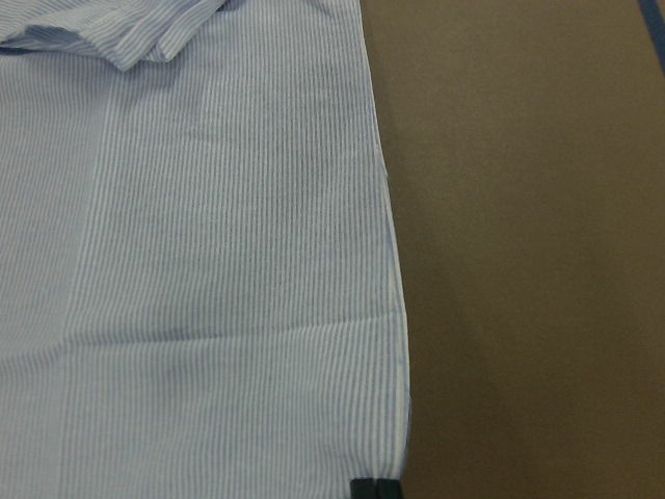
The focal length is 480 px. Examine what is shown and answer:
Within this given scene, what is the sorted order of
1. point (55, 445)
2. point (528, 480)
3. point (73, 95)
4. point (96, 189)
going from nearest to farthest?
point (528, 480) < point (55, 445) < point (96, 189) < point (73, 95)

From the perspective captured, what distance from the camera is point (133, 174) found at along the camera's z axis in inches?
10.17

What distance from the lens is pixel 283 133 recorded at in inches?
10.13

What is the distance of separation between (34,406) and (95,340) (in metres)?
0.04

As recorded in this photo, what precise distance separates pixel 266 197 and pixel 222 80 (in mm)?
83

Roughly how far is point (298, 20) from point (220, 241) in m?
0.15

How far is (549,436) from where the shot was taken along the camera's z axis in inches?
7.55

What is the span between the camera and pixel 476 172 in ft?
0.79

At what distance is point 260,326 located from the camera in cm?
21.8

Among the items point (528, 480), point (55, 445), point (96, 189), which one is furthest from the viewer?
point (96, 189)

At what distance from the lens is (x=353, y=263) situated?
22.5cm

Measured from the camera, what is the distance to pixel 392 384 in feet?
0.63

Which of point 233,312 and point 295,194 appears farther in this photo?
point 295,194

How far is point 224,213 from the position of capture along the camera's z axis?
0.797ft

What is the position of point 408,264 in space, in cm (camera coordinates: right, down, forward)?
(3.5, 0.8, 22.5)

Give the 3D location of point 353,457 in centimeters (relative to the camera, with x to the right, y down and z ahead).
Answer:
(0.8, 7.9, 18.2)

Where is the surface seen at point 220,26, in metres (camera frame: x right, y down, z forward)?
(-0.068, -0.133, 0.288)

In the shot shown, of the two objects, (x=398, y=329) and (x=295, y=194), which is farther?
(x=295, y=194)

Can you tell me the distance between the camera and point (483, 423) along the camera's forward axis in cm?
19.6

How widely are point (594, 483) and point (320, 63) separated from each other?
0.24 metres

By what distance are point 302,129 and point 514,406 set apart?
0.553 ft

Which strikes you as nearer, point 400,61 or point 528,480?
point 528,480

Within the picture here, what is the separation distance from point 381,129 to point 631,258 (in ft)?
0.44
